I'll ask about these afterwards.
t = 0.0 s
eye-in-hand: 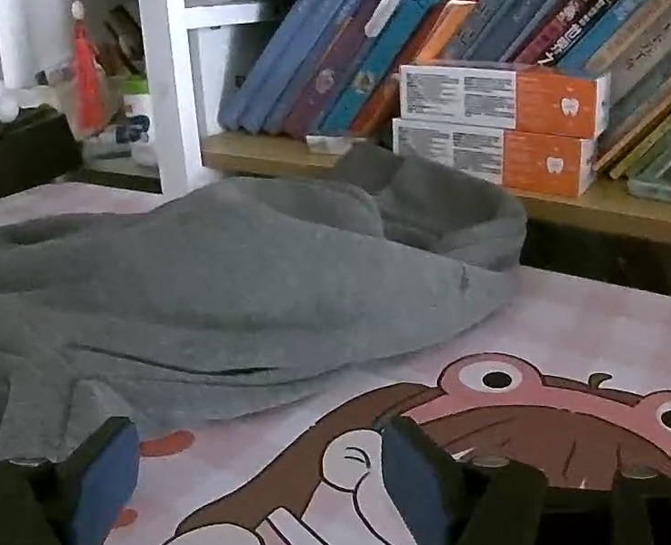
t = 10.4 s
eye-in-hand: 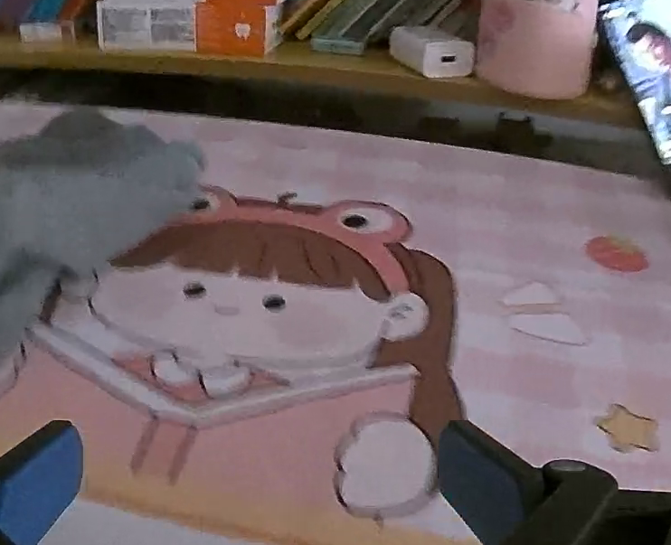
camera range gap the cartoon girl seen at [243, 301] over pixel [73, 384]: 5 cm.
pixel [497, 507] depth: 10 cm.
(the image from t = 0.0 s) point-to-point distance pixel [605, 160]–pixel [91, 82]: 52 cm.
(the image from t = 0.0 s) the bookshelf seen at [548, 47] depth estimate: 45 cm.
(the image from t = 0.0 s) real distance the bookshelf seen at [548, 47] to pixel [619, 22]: 6 cm.
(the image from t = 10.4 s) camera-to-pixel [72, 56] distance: 51 cm.
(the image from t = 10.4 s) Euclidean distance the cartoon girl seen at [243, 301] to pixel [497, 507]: 20 cm.
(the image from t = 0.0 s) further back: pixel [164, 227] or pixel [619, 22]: Pixel [619, 22].
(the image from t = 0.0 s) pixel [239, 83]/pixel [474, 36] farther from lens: Pixel [239, 83].
